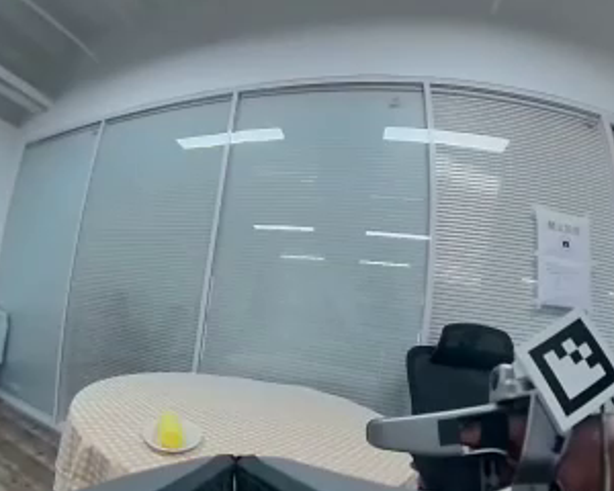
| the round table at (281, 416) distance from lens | 0.83 m. |
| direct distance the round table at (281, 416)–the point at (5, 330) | 2.48 m. |
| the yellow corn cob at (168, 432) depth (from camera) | 0.46 m. |
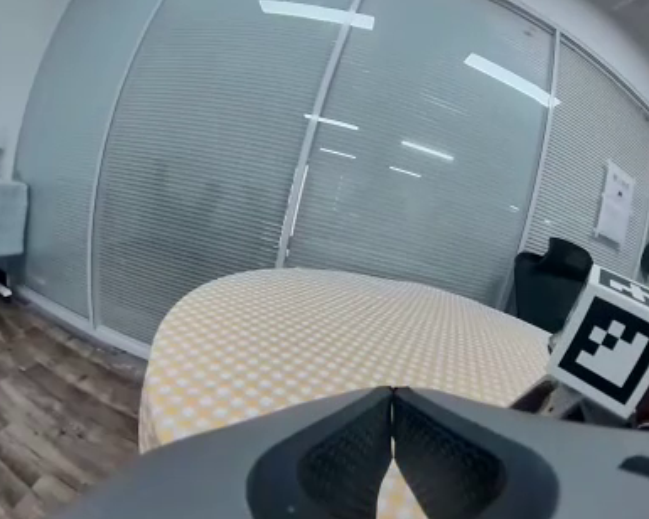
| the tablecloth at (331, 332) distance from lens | 0.43 m. |
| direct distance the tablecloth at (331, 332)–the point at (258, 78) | 1.14 m. |
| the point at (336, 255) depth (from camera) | 1.10 m. |
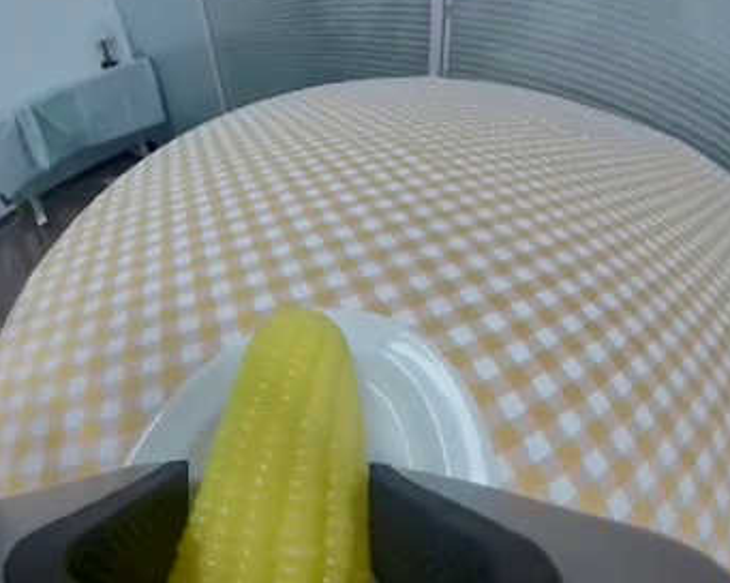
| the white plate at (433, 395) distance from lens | 0.12 m. |
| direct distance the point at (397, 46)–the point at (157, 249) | 0.95 m. |
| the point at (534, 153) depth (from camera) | 0.33 m. |
